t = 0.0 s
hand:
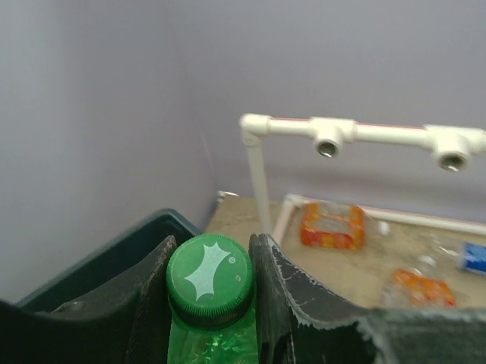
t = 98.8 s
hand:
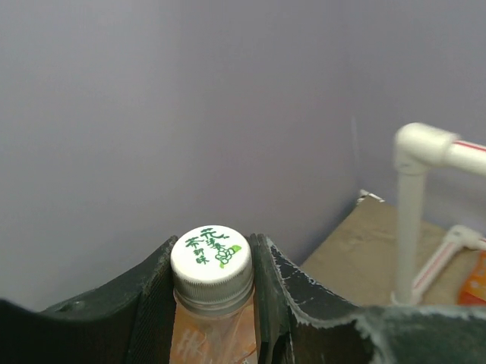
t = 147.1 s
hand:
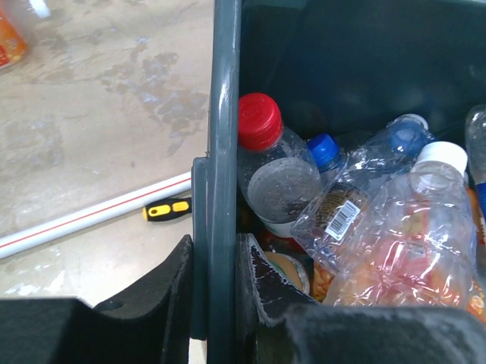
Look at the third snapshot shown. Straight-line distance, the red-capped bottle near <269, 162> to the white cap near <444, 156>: 0.127 metres.
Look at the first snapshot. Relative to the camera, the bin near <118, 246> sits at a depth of 0.439 metres.
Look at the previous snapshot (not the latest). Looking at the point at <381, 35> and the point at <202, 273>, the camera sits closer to the point at <202, 273>.
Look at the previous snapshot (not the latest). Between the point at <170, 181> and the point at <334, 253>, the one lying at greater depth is the point at <334, 253>.
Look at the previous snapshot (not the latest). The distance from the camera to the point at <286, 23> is 0.462 metres.
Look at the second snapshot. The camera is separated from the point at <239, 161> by 0.514 metres.
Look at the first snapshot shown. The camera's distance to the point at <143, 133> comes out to 0.644 metres.
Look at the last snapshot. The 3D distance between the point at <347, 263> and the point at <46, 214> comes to 0.409 metres.
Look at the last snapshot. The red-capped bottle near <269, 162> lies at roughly 0.214 metres from the camera.
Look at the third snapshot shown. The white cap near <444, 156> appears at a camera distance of 0.234 metres.
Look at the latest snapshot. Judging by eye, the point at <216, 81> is 0.127 metres from the camera.
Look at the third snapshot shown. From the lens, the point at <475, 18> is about 0.191 metres away.
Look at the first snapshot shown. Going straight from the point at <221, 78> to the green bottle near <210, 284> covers 0.660 metres.
